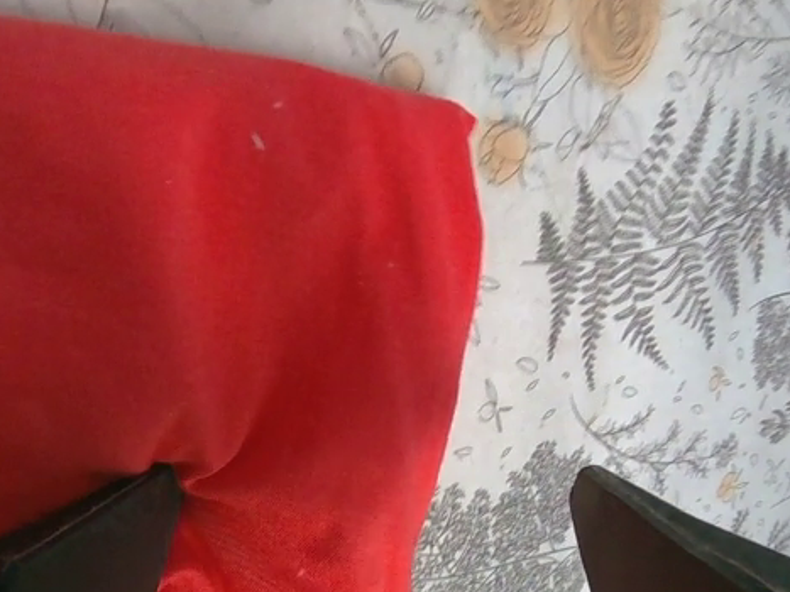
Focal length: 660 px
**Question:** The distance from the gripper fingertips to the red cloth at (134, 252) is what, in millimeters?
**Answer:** 69 millimeters

